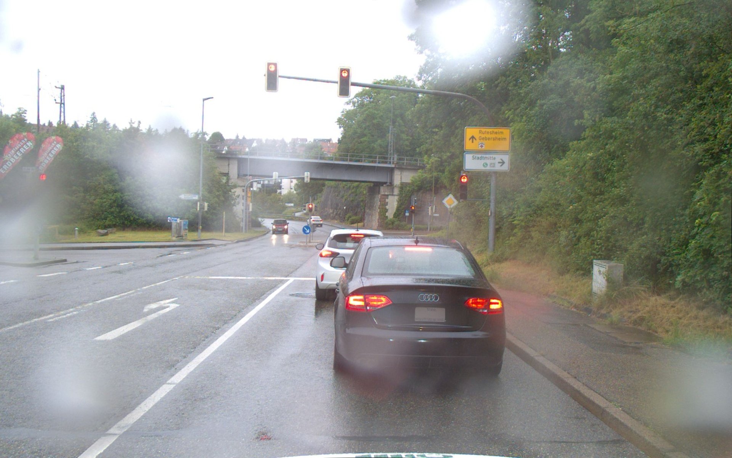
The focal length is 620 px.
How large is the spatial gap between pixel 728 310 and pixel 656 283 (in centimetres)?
212

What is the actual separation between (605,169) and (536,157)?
10947 mm

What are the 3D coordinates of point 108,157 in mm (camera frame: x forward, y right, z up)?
(61171, -26238, 6373)

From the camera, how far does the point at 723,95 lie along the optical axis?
30.0 feet

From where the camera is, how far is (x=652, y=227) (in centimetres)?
1087

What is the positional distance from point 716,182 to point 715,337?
93.6 inches

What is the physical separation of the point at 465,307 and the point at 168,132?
69.9m

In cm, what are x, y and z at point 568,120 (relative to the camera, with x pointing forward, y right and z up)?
(2062, 658, 333)

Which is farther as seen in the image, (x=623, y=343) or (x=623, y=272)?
(x=623, y=272)

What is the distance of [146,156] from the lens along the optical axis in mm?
67769

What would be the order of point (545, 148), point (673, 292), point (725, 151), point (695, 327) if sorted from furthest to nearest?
point (545, 148)
point (673, 292)
point (725, 151)
point (695, 327)

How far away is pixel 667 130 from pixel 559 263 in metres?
5.85

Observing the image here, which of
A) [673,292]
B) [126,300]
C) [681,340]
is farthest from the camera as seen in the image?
[126,300]

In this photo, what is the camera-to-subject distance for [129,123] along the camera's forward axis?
224 feet

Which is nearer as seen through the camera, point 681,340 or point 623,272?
point 681,340

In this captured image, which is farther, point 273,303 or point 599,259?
point 599,259

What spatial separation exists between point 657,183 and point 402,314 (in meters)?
7.14

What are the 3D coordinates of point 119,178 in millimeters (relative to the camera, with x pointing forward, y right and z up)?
(60610, -24886, 4405)

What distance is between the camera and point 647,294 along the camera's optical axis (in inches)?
433

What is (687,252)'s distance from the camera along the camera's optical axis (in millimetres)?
9875

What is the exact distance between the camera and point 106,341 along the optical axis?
314 inches

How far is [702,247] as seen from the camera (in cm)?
916

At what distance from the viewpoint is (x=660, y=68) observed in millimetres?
11134
